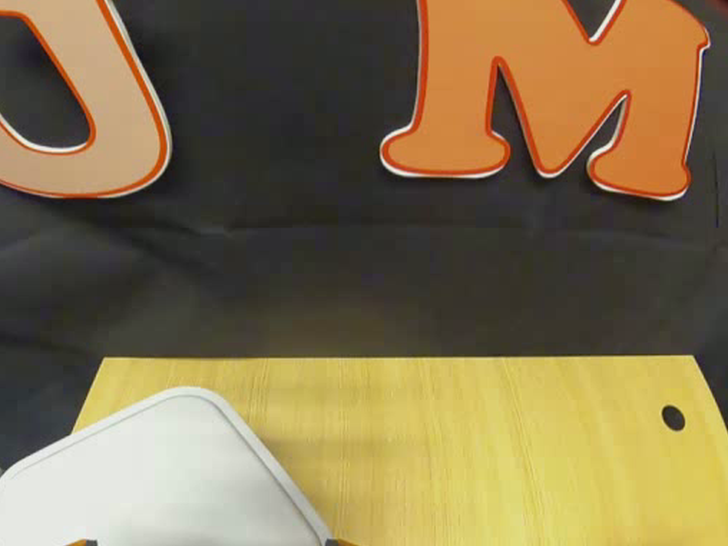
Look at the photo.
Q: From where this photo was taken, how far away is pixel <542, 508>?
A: About 54.0 cm from the camera.
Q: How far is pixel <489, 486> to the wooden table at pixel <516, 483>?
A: Close to 4.4 cm.
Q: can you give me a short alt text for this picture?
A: big orange cut-out letters on a black backdrop above a wooden surface with a white, round-cornered object in front.
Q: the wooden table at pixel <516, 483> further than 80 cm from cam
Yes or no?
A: no
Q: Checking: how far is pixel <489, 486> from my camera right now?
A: That's 56.9 cm.
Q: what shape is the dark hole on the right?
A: it's round, or slightly oval from this angle.
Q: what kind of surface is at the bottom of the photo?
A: it's a light, yellowish wood-grain surface, like a table or desk top.
